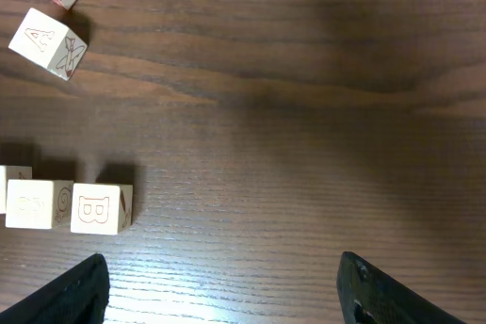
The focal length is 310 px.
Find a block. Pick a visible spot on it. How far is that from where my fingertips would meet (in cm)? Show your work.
Where the fingertips would meet: pixel (217, 280), depth ≈ 9.5 cm
Block: pixel (45, 41), depth ≈ 19.3 cm
Ahead = object depth − fingertip depth = 19.3 − 9.5 = 9.8 cm
Right of the fingertips ≈ -10.9 cm
Down from the fingertips ≈ -11.5 cm
Total distance = √(ahead² + right² + down²) = √(9.8² + (-10.9)² + (-11.5)²) = 18.6 cm
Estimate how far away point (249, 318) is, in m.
0.211
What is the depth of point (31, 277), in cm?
21.8
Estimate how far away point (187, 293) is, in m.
0.213
